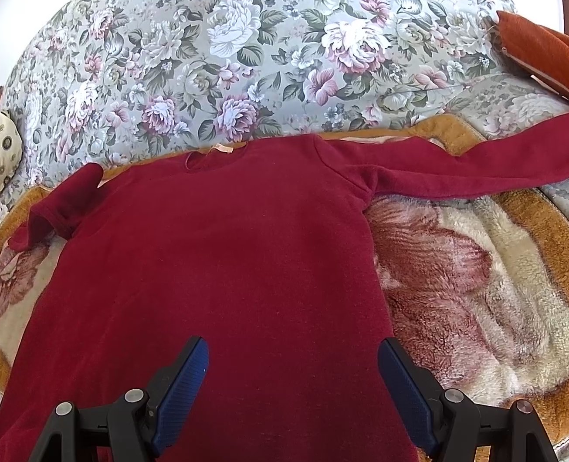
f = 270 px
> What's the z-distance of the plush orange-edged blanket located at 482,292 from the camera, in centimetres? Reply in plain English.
Depth: 15.3 cm.
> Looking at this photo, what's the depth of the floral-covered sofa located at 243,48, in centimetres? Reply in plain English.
The camera is 40.5 cm from the floral-covered sofa located at 243,48.
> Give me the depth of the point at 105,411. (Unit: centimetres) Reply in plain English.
It's about 5.7 cm away.
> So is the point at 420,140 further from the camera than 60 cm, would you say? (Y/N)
N
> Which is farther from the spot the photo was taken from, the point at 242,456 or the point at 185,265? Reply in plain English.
The point at 185,265, it's more distant.
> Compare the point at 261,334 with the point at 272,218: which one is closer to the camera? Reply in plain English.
The point at 261,334, it seems.
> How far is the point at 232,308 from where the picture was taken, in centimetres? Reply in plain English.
Roughly 17.0 cm from the viewpoint.
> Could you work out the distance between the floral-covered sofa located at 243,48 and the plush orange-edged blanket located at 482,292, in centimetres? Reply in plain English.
Roughly 50.2 cm.
